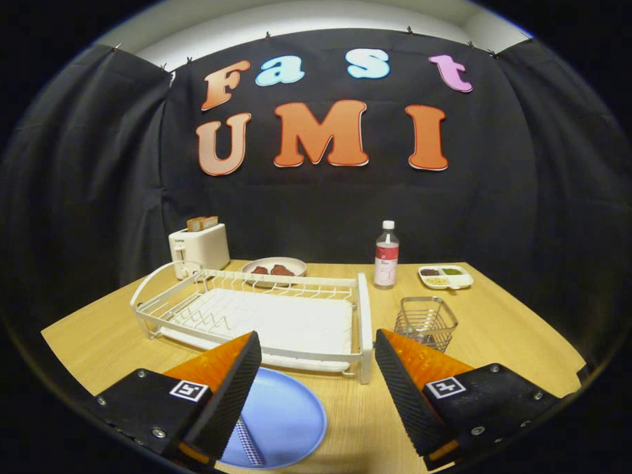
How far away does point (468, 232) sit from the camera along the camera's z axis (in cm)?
74.6

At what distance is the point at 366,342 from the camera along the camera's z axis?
230mm

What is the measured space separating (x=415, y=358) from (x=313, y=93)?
96.4 centimetres

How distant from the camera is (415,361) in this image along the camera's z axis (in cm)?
9.3

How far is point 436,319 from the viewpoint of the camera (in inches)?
12.26

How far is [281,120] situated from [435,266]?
831 mm

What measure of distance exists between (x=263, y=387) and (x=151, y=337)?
253 millimetres

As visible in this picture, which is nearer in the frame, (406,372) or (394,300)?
(406,372)

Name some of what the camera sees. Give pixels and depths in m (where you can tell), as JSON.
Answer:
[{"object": "wooden table", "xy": [512, 330]}, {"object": "clear bottle", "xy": [386, 255]}, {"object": "white toaster", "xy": [199, 246], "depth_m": 0.584}, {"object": "round blue plate", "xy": [285, 418]}, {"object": "small divided dish", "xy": [446, 276], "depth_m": 0.563}, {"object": "small wire basket", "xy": [425, 321]}]

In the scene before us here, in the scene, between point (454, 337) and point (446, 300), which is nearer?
point (454, 337)

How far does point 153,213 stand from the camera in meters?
0.862

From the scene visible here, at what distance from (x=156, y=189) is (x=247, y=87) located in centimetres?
67.8

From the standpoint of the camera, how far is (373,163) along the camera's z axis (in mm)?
762

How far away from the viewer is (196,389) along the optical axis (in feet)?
0.202

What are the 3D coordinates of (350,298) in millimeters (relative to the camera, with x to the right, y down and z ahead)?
(80, 161, 503)

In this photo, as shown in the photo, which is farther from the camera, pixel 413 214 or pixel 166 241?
pixel 166 241

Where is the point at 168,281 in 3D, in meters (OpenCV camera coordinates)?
(-0.465, 0.159, 0.601)

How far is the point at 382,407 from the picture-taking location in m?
0.189
